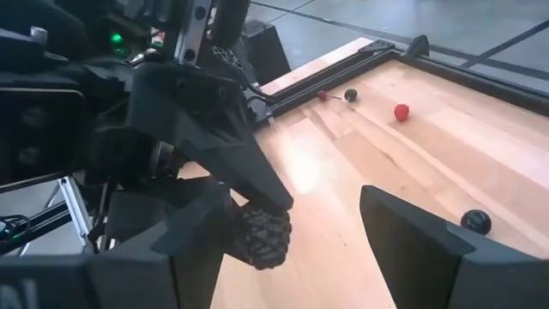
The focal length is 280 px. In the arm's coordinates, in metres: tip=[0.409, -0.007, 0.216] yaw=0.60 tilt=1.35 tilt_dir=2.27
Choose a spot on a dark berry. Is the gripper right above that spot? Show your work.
Dark berry: pixel (257, 230)
Spot straight below the gripper: below the picture
Offset right in the picture: about -0.022 m
Offset up in the picture: about -0.003 m
Picture right, in the arm's axes = (cos(yaw), sin(yaw)) = (cos(0.60), sin(0.60)) = (0.825, 0.565)
Picture up, in the arm's axes = (-sin(yaw), cos(yaw)) = (-0.565, 0.825)
Move = offset right * picture right + offset up * picture up = -0.022 * (0.825, 0.565) + (-0.003) * (-0.565, 0.825) = (-0.016, -0.015) m
Target = tip + move = (0.409, -0.007) + (-0.016, -0.015) = (0.393, -0.022) m
Length of the move = sqrt((-0.016)^2 + (-0.015)^2) = 0.022 m
Lined up (within 0.02 m)? 0.022 >= 0.02, so no
